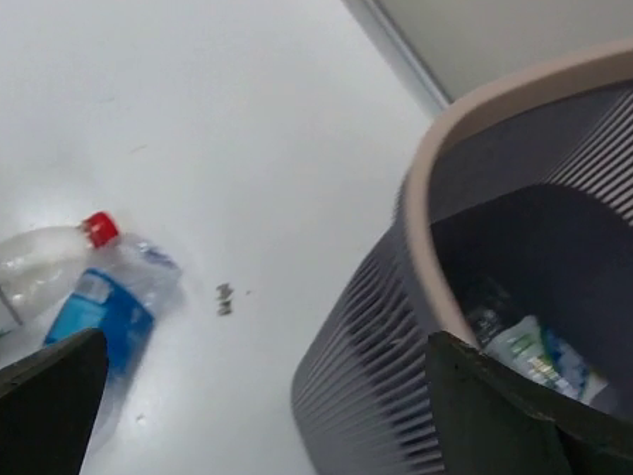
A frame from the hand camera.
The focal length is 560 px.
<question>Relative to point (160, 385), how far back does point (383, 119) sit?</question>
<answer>Just about 19.4 cm.</answer>
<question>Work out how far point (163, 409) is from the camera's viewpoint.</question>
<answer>About 42.8 cm.</answer>
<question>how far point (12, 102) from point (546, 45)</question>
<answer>Straight line: 51.5 cm.</answer>
